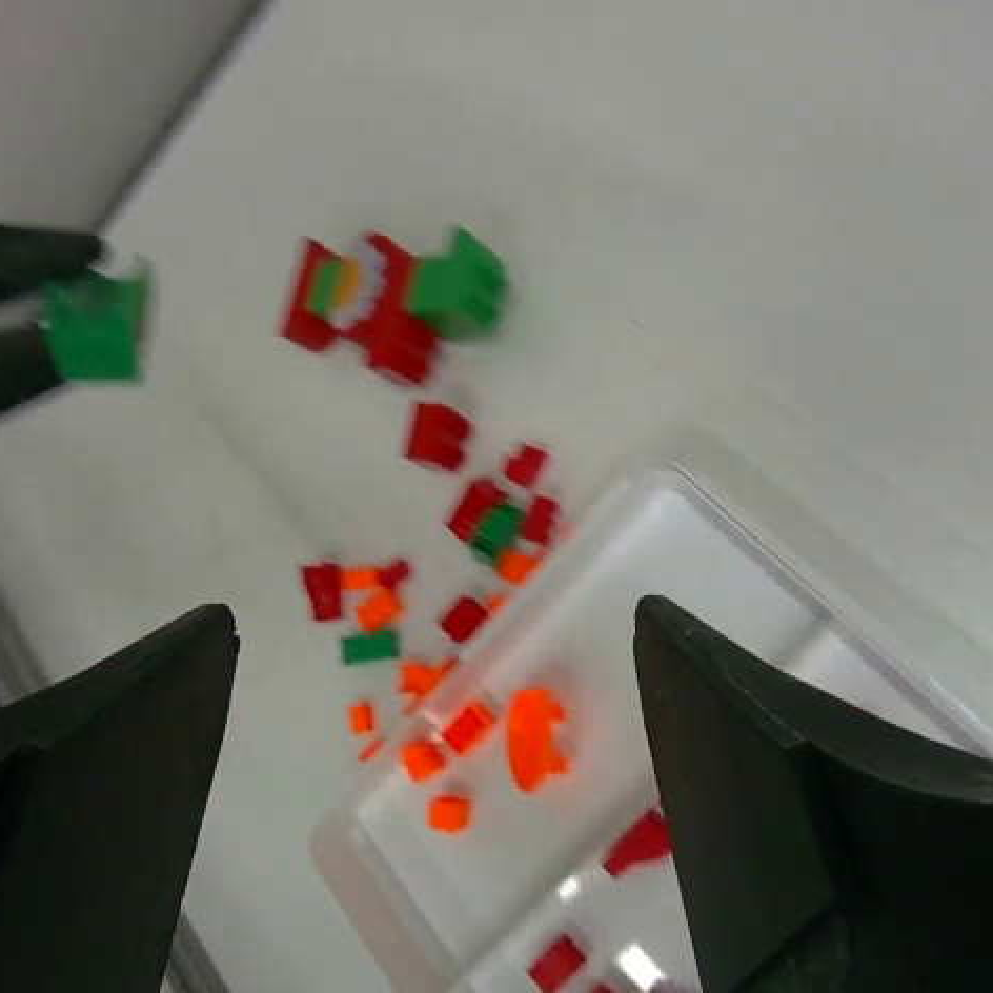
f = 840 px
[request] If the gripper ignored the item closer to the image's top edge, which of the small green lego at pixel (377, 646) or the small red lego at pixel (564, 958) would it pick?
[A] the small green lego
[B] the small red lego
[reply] B
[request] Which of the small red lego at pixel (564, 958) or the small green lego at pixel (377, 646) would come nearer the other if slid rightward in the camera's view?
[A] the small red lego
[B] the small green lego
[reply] B
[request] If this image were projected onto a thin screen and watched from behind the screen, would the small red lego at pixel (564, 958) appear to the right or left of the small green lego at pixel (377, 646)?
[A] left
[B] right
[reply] A
